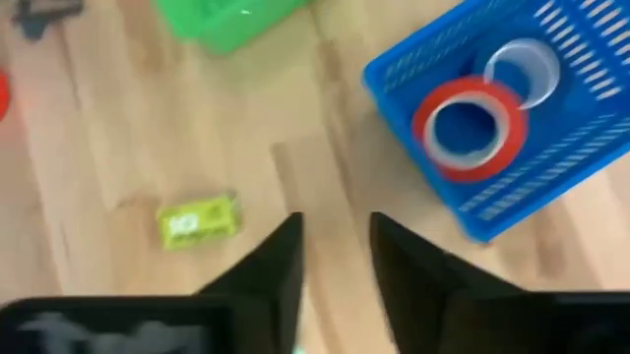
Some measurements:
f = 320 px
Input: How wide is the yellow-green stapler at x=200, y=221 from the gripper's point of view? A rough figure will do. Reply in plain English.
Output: Just about 3cm.
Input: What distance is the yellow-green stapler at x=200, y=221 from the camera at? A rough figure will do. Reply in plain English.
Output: 22cm from the camera.
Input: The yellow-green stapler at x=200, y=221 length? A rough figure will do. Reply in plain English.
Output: Looks like 5cm.
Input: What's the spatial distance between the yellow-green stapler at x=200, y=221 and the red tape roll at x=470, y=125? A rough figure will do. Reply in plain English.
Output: They're about 20cm apart.
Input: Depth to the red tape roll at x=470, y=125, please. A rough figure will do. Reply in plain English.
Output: Somewhere near 22cm.
